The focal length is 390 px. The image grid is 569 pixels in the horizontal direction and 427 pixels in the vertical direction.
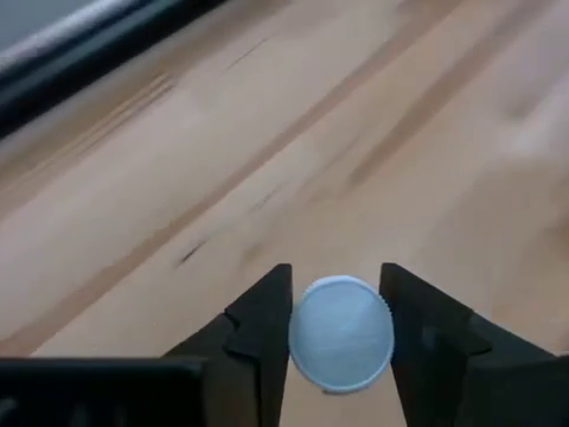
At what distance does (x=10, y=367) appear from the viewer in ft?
0.117

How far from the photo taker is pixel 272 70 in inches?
8.95

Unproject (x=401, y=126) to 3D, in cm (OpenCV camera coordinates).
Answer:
(6.9, -5.2, 22.4)

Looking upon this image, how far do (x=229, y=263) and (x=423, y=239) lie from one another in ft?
0.341

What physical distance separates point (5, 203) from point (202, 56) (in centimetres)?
12.7

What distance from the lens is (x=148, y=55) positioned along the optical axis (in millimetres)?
222

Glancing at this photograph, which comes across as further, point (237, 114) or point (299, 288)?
point (237, 114)

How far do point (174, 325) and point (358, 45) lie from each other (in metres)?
0.194

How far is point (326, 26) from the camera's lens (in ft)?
0.791

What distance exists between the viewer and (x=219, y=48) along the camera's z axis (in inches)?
9.00

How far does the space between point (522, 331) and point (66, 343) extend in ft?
0.729

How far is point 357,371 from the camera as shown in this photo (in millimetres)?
88

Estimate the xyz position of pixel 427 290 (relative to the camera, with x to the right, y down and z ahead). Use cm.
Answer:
(3.3, 1.7, 8.5)

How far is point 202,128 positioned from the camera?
0.694 ft

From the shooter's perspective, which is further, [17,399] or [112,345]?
[112,345]

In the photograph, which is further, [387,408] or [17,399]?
[387,408]

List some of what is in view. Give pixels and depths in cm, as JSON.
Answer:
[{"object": "round white cap", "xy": [338, 332], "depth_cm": 8.9}]

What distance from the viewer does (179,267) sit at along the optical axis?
18.8 centimetres
